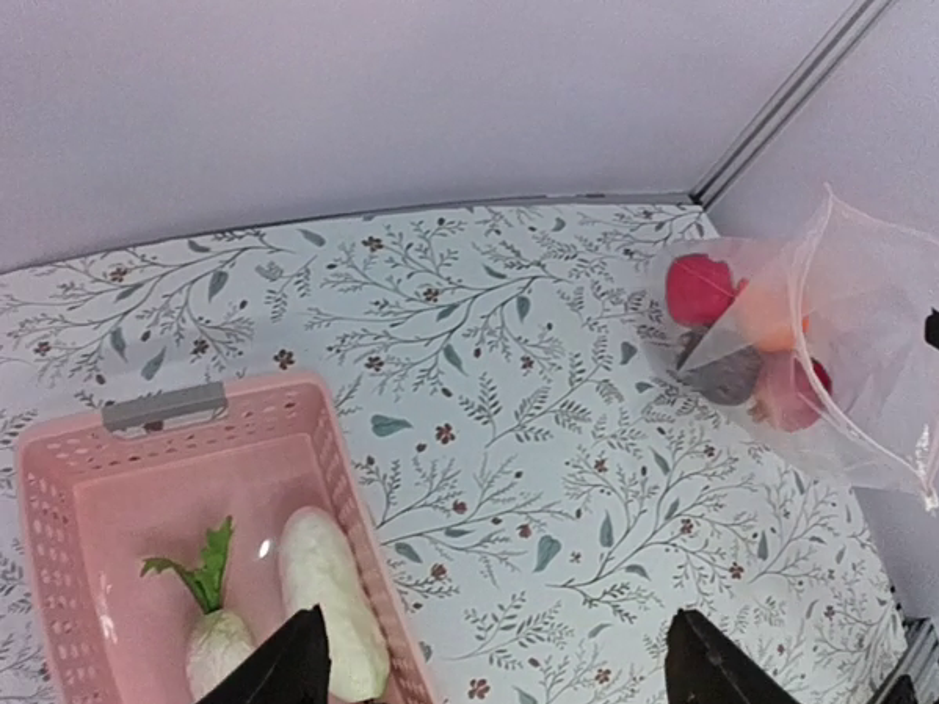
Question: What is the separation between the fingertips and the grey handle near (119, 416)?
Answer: 27.9 cm.

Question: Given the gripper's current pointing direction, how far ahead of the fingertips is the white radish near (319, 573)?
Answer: 15.0 cm.

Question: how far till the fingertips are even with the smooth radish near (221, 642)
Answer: 10.1 cm.

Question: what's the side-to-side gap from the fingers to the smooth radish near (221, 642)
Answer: Left: 16.3 cm.

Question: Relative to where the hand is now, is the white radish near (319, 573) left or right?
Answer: Left.

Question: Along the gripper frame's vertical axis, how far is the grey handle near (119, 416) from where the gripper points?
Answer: Down: 5.0 cm.

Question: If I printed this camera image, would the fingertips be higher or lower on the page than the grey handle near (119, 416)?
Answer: Lower.

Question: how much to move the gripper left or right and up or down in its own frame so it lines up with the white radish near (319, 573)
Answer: Left: 10.8 cm / down: 15.0 cm.

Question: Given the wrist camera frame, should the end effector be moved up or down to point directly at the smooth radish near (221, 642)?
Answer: Down.

